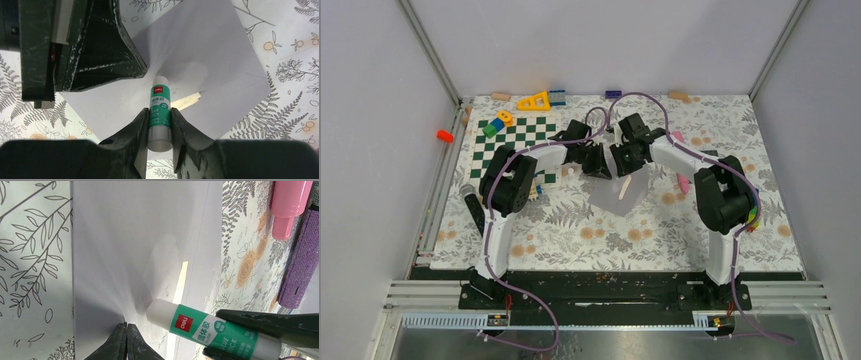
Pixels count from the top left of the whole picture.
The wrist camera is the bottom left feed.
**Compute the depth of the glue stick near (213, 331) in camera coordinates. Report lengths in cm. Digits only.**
13.3

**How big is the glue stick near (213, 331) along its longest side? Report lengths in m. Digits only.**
0.079

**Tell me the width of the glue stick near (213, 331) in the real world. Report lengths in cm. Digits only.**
1.8

